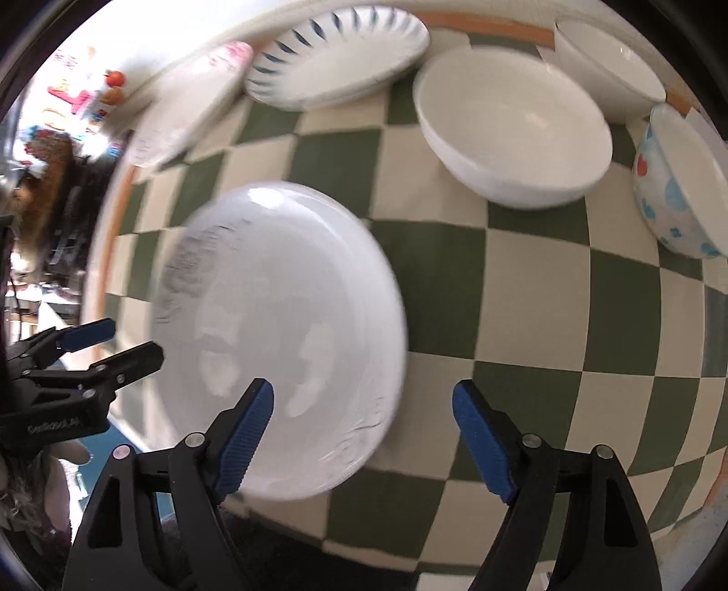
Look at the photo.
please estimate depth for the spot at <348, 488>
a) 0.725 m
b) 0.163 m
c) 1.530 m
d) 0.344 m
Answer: b
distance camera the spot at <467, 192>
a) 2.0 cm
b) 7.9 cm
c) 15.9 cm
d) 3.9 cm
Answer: c
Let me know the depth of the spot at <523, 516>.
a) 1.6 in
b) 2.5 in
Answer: a
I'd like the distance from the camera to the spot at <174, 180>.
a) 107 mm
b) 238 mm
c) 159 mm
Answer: b
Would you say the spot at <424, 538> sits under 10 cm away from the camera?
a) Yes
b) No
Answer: b
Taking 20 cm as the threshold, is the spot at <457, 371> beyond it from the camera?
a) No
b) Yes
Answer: a
